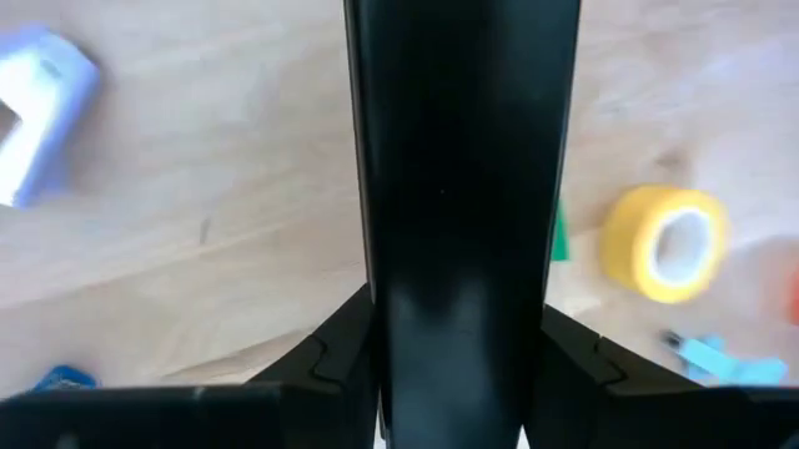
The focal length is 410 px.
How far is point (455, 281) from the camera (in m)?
0.062
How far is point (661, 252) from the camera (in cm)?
21.0
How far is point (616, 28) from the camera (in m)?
0.202
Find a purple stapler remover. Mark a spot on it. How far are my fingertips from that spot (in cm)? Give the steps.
Where the fingertips would meet: pixel (440, 299), depth ≈ 11.0 cm
Purple stapler remover: pixel (48, 74), depth ≈ 12.9 cm
Forward = object depth - fingertip depth = 12.9 - 11.0 = 1.9 cm
Right of the fingertips ≈ -12.4 cm
Down from the fingertips ≈ -6.9 cm
Straight-line distance = sqrt(forward^2 + right^2 + down^2) = sqrt(1.9^2 + (-12.4)^2 + (-6.9)^2) = 14.3 cm
